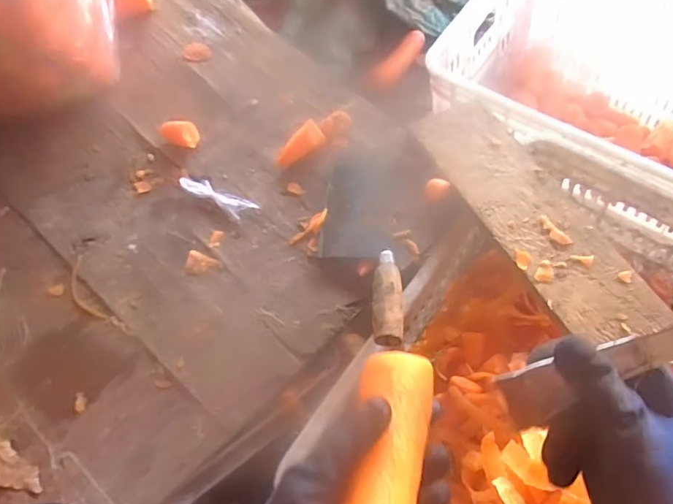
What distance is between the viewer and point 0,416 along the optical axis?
554 millimetres

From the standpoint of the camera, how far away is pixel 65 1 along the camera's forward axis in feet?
2.096

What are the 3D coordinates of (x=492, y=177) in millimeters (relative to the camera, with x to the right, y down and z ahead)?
(180, -82, 598)

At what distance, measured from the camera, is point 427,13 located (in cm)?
114.5

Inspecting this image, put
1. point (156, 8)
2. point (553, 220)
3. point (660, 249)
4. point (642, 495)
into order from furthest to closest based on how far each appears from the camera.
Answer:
point (156, 8) > point (660, 249) > point (553, 220) > point (642, 495)

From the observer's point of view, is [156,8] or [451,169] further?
[156,8]

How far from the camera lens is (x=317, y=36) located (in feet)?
3.805

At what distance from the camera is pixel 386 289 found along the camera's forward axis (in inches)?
20.91

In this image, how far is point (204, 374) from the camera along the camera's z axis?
55.2cm

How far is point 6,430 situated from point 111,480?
0.372ft

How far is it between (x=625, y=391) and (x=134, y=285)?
19.85 inches

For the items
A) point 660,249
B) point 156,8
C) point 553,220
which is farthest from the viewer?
point 156,8

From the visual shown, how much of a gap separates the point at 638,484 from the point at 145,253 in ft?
1.751

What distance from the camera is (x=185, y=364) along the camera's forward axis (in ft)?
1.830

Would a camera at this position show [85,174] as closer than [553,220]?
No

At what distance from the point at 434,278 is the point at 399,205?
91 millimetres

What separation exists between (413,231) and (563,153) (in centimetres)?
21.5

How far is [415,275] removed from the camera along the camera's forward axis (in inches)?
22.69

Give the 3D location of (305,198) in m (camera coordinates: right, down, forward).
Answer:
(-0.028, -0.056, 0.635)

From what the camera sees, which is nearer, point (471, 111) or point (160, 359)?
point (160, 359)

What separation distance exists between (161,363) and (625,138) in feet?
2.596

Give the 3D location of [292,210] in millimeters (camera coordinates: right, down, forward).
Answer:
(-43, -42, 629)

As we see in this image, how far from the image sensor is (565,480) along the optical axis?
11.63 inches
